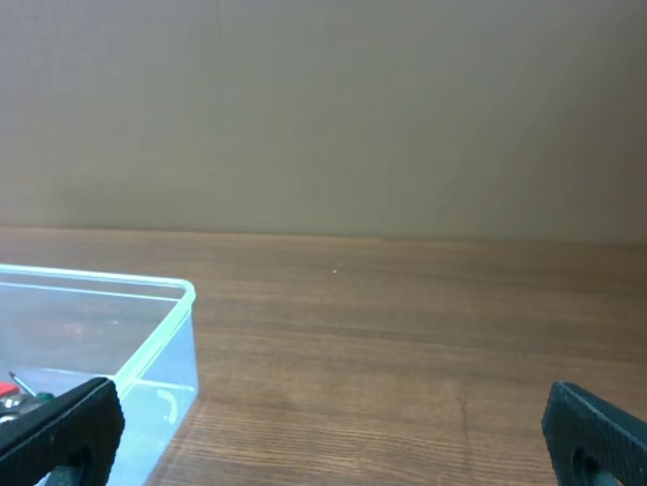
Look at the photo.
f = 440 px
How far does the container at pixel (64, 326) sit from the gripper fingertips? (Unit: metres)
0.356
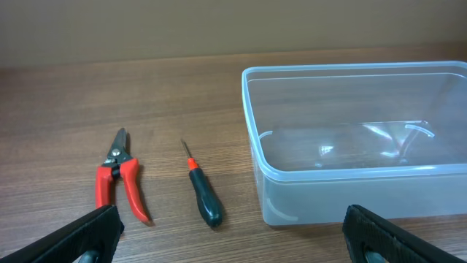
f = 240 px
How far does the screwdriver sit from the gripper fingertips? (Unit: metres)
0.161
